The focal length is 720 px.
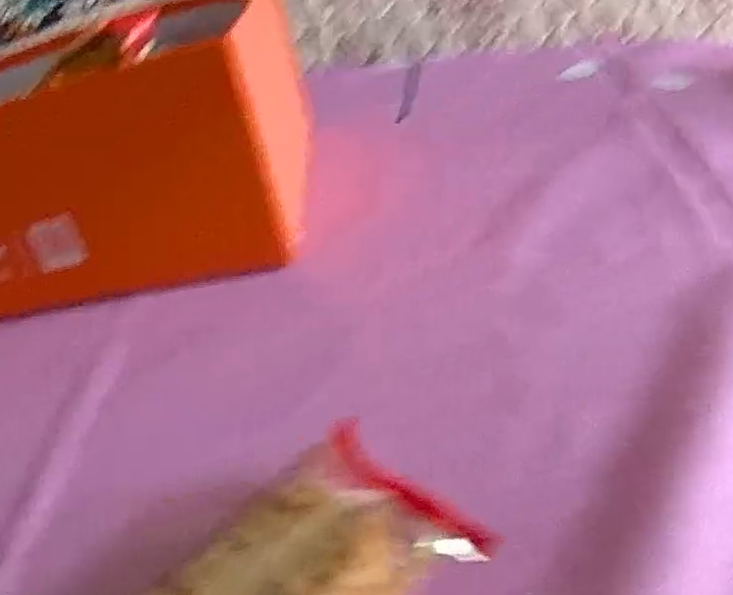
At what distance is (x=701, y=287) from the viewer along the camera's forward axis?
26.0cm

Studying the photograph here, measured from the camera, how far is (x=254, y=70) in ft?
0.977

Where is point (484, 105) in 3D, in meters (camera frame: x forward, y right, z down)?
(0.444, 0.076, -0.120)

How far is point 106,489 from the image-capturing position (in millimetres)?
219

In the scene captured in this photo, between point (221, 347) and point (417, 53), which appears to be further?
point (417, 53)

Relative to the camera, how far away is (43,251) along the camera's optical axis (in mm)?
302

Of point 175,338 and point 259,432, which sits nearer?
point 259,432

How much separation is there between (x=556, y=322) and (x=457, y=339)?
0.037 metres

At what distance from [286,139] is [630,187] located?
16.5 centimetres

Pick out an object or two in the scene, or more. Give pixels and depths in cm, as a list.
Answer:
- box (52, 204): 29.0 cm

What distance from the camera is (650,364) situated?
23.0 centimetres

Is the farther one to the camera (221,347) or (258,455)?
(221,347)

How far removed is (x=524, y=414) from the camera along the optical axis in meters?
0.220

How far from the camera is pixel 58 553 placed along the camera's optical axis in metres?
0.198

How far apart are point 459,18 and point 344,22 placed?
0.458ft

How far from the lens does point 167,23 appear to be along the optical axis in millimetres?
410

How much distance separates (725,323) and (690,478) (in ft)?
0.251

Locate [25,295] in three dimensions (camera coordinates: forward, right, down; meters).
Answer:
(0.314, -0.156, -0.005)
